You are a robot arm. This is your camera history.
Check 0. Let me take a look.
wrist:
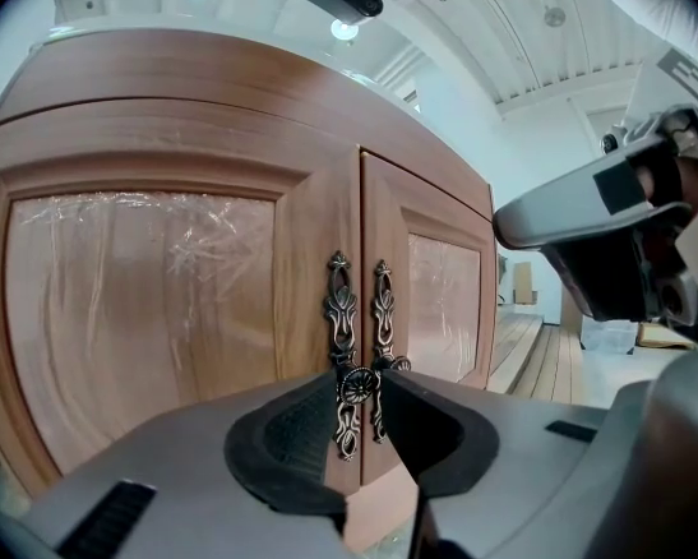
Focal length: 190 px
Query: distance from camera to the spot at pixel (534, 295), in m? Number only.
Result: 1.78
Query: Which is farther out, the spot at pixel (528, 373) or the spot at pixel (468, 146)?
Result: spot at pixel (468, 146)
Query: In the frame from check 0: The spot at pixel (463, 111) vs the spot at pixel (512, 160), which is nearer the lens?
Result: spot at pixel (512, 160)
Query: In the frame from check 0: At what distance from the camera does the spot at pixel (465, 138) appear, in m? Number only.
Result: 2.33
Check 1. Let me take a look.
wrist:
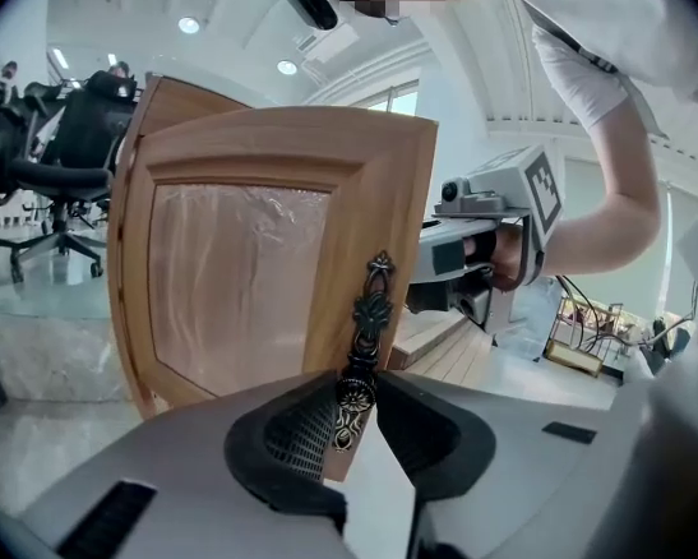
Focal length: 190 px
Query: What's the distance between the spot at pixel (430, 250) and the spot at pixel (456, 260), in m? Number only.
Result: 0.02
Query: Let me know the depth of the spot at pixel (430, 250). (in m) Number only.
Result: 0.12
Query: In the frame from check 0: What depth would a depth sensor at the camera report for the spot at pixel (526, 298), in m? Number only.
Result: 1.84
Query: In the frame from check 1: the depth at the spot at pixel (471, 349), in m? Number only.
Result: 1.32
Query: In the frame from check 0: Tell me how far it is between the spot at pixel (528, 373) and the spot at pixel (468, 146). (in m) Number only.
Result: 3.13
